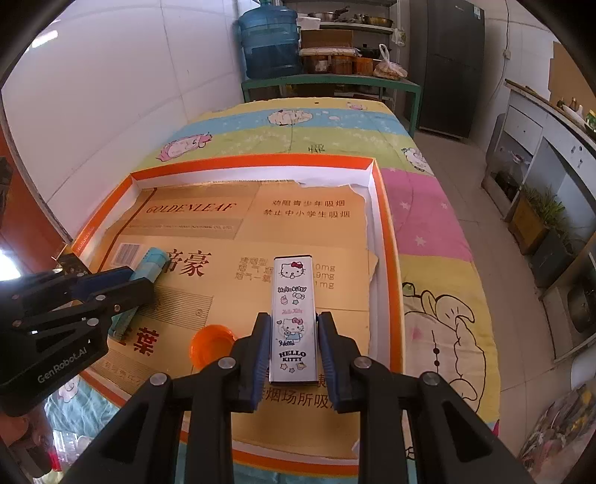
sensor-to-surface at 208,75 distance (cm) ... 54
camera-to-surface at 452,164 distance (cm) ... 124
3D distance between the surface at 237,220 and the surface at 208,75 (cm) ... 72
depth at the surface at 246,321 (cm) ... 14
